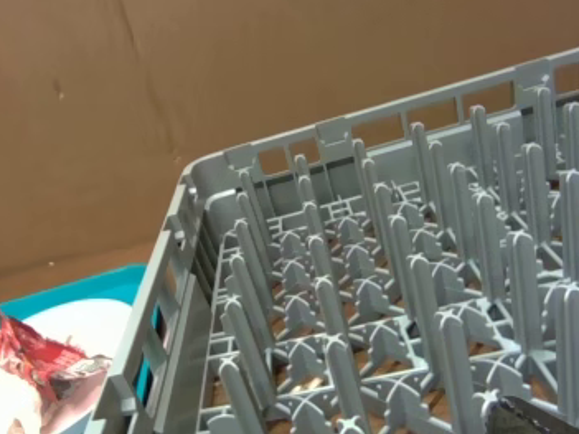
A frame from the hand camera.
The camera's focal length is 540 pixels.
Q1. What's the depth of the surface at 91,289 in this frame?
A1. 21.8in from the camera.

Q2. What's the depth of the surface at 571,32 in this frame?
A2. 21.9in from the camera.

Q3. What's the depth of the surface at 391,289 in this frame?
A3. 16.3in from the camera.

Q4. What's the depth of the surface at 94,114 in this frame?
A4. 23.0in from the camera.

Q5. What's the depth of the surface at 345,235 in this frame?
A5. 19.1in from the camera.

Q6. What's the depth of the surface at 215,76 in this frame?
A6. 22.4in from the camera.

